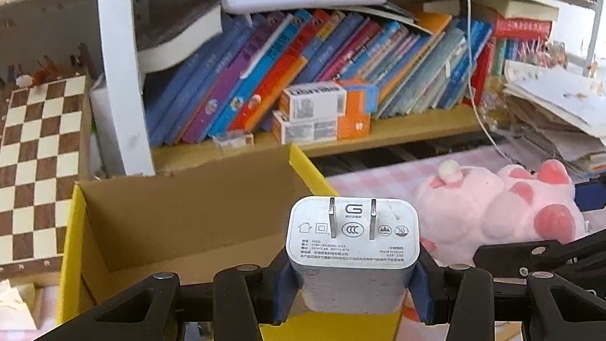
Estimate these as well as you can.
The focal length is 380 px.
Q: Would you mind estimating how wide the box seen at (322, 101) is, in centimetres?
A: 5.5 centimetres
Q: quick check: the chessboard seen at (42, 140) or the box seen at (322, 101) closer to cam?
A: the chessboard
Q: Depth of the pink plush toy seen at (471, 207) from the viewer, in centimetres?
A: 19.8 centimetres
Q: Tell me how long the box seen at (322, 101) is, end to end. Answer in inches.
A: 3.9 inches
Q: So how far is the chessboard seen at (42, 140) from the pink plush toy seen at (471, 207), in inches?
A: 18.8 inches
